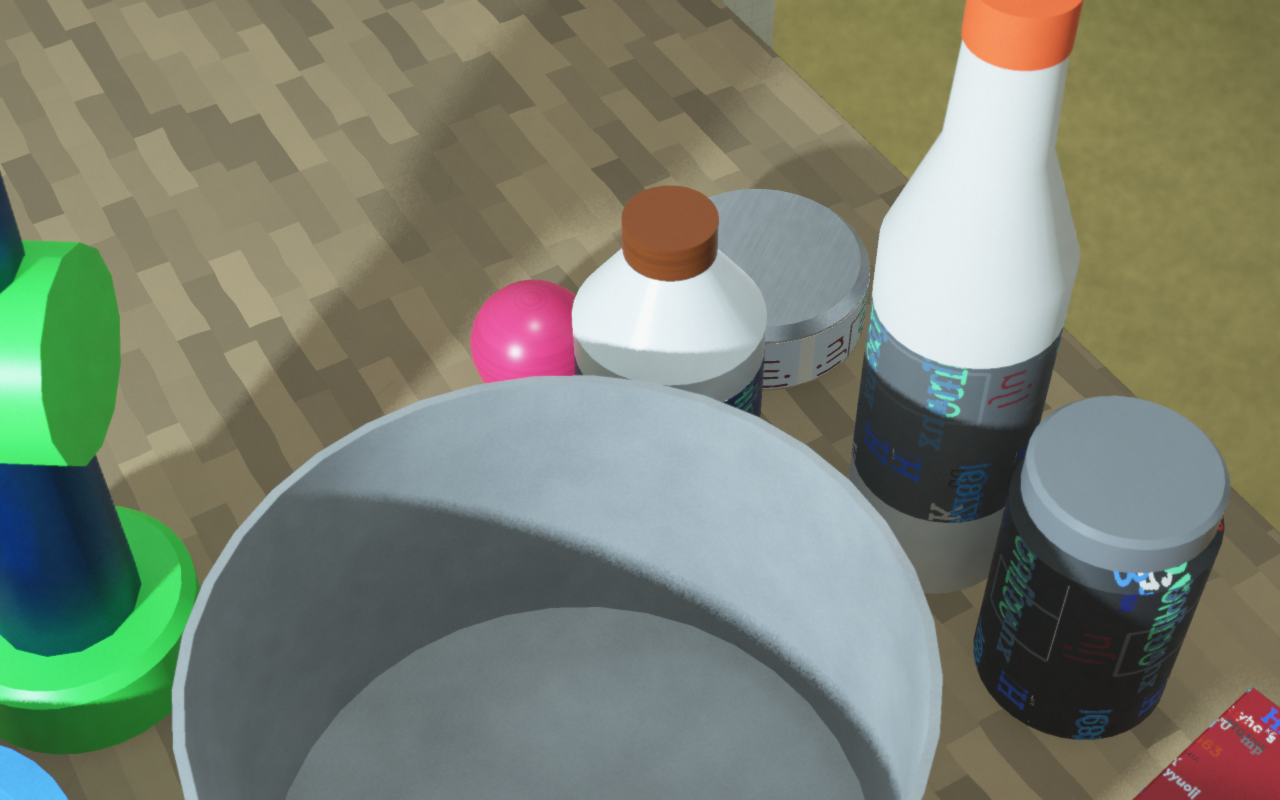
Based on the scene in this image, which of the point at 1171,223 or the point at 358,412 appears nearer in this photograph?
the point at 358,412

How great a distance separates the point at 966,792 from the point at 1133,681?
0.064 metres

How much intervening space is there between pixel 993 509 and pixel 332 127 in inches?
14.21

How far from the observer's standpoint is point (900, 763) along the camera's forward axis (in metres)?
0.502

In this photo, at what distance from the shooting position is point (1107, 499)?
1.663 feet

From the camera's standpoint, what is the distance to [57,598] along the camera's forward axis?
1.763 ft

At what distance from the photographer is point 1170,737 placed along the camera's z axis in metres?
0.576

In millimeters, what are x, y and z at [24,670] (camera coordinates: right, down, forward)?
(-194, 85, 554)

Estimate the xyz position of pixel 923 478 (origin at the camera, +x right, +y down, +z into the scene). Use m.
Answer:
(0.092, 0.025, 0.571)

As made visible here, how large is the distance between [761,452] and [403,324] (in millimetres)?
230

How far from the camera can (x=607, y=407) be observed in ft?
1.748

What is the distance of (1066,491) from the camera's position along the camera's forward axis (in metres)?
0.509

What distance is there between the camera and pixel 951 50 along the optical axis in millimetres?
2124

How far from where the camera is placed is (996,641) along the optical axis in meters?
0.562

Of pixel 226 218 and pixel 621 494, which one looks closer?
pixel 621 494

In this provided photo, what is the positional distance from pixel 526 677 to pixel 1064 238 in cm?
22.6

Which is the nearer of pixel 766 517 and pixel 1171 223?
pixel 766 517

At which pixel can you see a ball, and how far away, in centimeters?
[524,332], 64.0 centimeters
